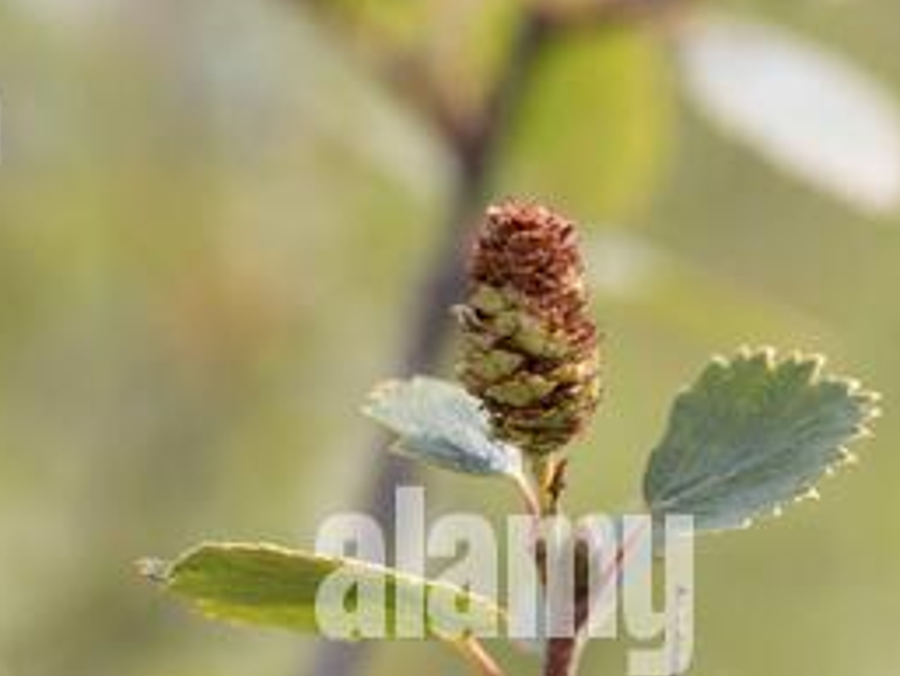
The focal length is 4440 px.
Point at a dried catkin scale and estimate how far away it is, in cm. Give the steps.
Pixel: (530, 327)
Edge pixels: (516, 201), (541, 453)
Apparent size = √((541 - 516)² + (453 - 201)²) = 253 px
Actual size ≈ 1.3 cm
Distance from the camera = focal length · actual size / apparent size = 4440 · 1.3 / 253 = 22.8 cm
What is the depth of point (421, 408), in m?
0.244
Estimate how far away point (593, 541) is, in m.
0.244
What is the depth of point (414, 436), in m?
0.242
